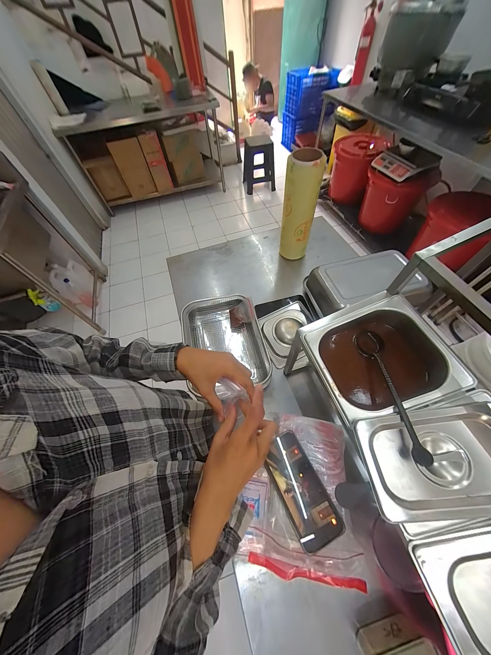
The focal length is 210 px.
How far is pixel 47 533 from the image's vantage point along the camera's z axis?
13.0 cm

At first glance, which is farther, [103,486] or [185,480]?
[185,480]

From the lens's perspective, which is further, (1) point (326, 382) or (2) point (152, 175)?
(2) point (152, 175)

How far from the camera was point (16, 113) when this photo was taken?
142.5cm

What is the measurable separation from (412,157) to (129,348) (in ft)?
7.115

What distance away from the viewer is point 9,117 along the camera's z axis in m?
1.362

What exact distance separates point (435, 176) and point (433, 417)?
195.0cm

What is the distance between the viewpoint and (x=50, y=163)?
1676 millimetres

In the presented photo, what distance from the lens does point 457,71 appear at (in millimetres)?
1440

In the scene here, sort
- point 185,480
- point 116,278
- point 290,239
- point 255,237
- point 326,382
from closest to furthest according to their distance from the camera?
point 185,480 → point 326,382 → point 290,239 → point 255,237 → point 116,278

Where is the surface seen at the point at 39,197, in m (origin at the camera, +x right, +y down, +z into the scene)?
(-1.303, -0.825, 1.319)

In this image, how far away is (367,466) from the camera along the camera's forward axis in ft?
0.864

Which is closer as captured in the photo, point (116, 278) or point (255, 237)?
point (255, 237)

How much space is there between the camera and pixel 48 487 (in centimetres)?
15.0

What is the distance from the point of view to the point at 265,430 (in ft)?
1.002

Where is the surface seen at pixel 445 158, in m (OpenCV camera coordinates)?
(1.374, -1.159, 1.432)

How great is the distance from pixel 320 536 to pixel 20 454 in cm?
42.9

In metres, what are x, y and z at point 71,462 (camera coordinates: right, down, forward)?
(-0.144, 0.111, 0.172)

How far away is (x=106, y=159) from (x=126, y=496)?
2.787 metres

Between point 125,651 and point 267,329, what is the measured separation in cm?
55.3

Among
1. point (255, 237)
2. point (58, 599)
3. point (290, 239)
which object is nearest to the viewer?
point (58, 599)

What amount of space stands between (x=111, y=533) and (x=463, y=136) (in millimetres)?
2321

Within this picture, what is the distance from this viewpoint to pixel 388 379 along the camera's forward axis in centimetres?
30.3
